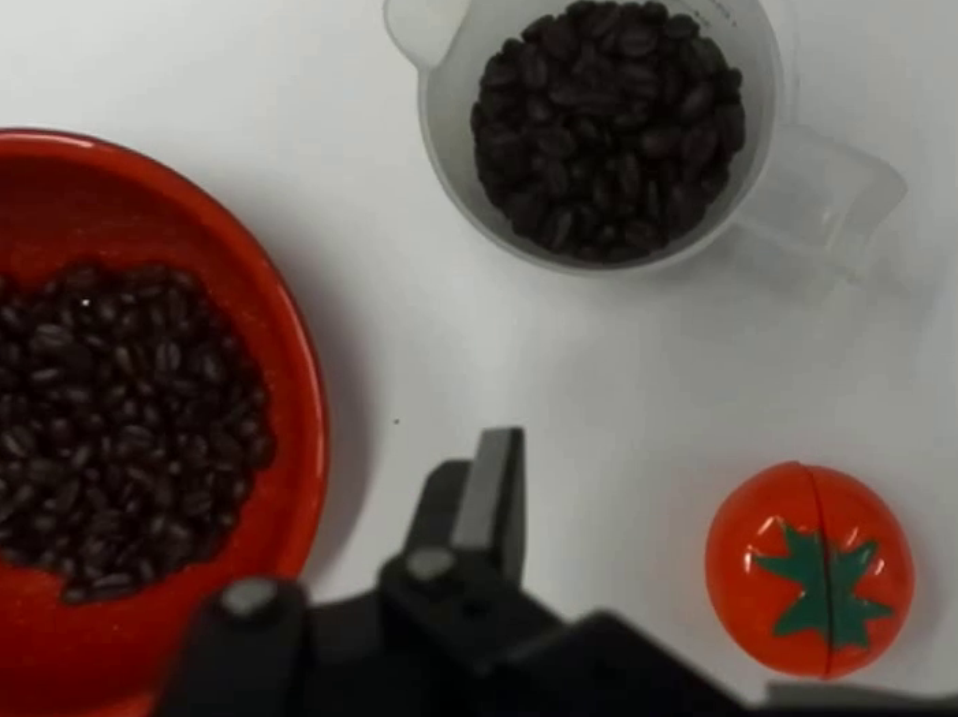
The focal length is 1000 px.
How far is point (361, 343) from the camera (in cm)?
31.7
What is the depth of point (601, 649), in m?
0.094
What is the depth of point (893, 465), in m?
0.314
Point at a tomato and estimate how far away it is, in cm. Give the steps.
Location: (756, 585)
Edge pixels: (731, 493), (887, 649)
Span in pixels = √((887 - 731)² + (649 - 493)²) = 221 px
Real span ≈ 5.9 cm
Depth = focal length · real span / span in pixels = 1000 · 5.9 / 221 = 26.7 cm
